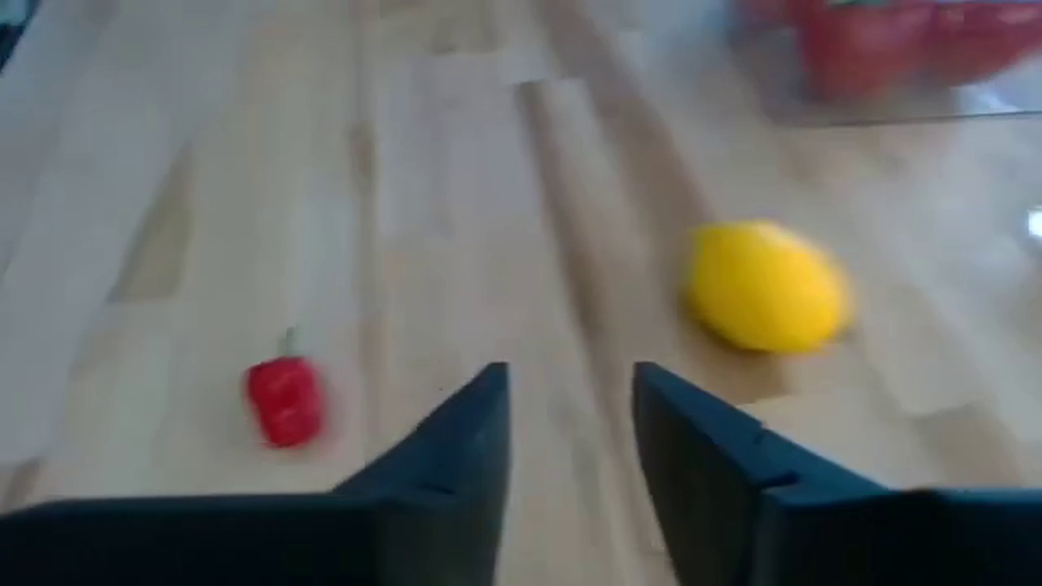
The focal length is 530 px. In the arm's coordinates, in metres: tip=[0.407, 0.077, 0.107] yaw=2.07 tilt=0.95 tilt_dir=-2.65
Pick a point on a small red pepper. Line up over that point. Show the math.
Small red pepper: at (284, 380)
Where the gripper would land: (556, 506)
Offset right in the picture ≈ -0.107 m
Offset up in the picture ≈ 0.041 m
Picture right, in the arm's axes = (cos(yaw), sin(yaw)) = (cos(2.07), sin(2.07)) = (-0.479, 0.878)
Picture up, in the arm's axes = (-sin(yaw), cos(yaw)) = (-0.878, -0.479)
Move = offset right × picture right + offset up × picture up = -0.107 × (-0.479, 0.878) + 0.041 × (-0.878, -0.479) = (0.015, -0.114) m
New position = tip + move = (0.407, 0.077) + (0.015, -0.114) = (0.422, -0.037) m
Length of the move = √(0.015² + (-0.114)²) = 0.115 m
Lined up before the move (within 0.02 m)? 0.115 ≥ 0.02, so no
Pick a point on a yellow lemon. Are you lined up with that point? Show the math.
Yellow lemon: at (766, 293)
Where the gripper would land: (556, 506)
Offset right in the picture ≈ 0.085 m
Offset up in the picture ≈ 0.074 m
Picture right, in the arm's axes = (cos(yaw), sin(yaw)) = (cos(2.07), sin(2.07)) = (-0.479, 0.878)
Picture up, in the arm's axes = (-sin(yaw), cos(yaw)) = (-0.878, -0.479)
Move = offset right × picture right + offset up × picture up = 0.085 × (-0.479, 0.878) + 0.074 × (-0.878, -0.479) = (-0.106, 0.039) m
New position = tip + move = (0.407, 0.077) + (-0.106, 0.039) = (0.301, 0.116) m
Length of the move = √((-0.106)² + 0.039²) = 0.113 m
Lined up (within 0.02 m)? 0.113 ≥ 0.02, so no
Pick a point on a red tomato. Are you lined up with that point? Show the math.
Red tomato: at (863, 49)
Where the gripper would land: (556, 506)
Offset right in the picture ≈ 0.178 m
Offset up in the picture ≈ 0.234 m
Picture right, in the arm's axes = (cos(yaw), sin(yaw)) = (cos(2.07), sin(2.07)) = (-0.479, 0.878)
Picture up, in the arm's axes = (-sin(yaw), cos(yaw)) = (-0.878, -0.479)
Move = offset right × picture right + offset up × picture up = 0.178 × (-0.479, 0.878) + 0.234 × (-0.878, -0.479) = (-0.291, 0.044) m
New position = tip + move = (0.407, 0.077) + (-0.291, 0.044) = (0.116, 0.121) m
Length of the move = √((-0.291)² + 0.044²) = 0.294 m
Lined up (within 0.02 m)? 0.294 ≥ 0.02, so no
